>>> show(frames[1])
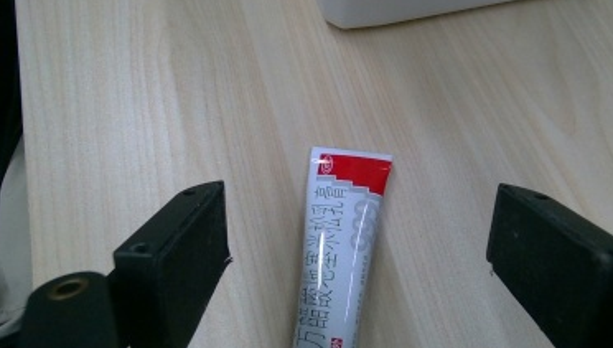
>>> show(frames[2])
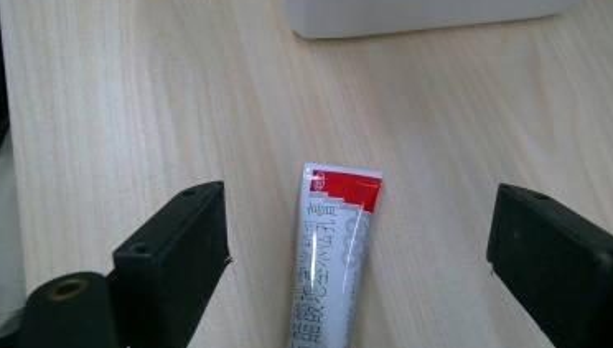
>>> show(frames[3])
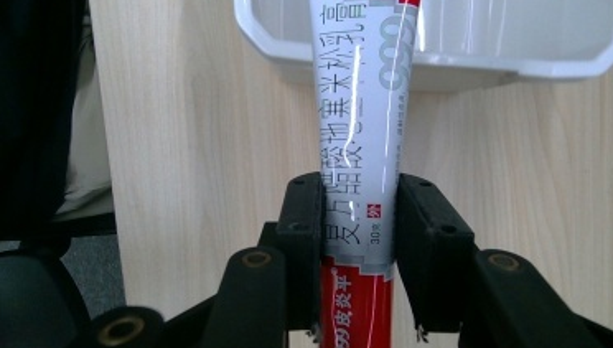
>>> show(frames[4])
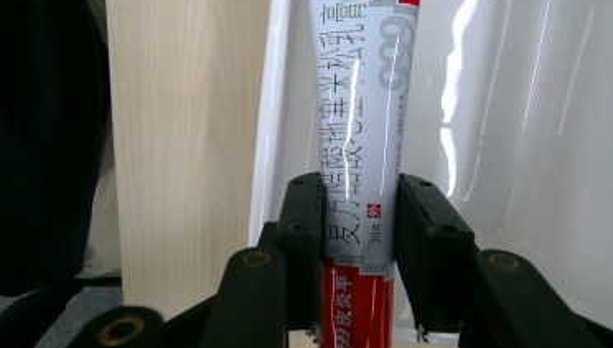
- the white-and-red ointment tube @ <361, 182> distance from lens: 8.8 cm
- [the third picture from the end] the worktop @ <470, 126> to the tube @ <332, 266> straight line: 9.9 cm
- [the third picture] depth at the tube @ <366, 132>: 8.5 cm
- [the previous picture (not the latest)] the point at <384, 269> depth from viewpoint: 9.0 cm
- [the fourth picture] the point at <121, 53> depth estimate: 24.6 cm
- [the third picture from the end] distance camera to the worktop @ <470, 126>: 17.2 cm
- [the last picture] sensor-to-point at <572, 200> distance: 25.5 cm
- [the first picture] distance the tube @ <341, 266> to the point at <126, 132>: 11.0 cm
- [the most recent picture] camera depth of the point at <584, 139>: 24.8 cm
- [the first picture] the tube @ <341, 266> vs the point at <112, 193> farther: The point at <112, 193>
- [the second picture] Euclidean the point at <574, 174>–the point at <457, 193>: 6.2 cm
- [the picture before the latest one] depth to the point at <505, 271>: 6.3 cm
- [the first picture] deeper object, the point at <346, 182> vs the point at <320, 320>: The point at <346, 182>
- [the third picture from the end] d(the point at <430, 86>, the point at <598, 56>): 10.0 cm
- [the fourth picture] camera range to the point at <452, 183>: 25.5 cm
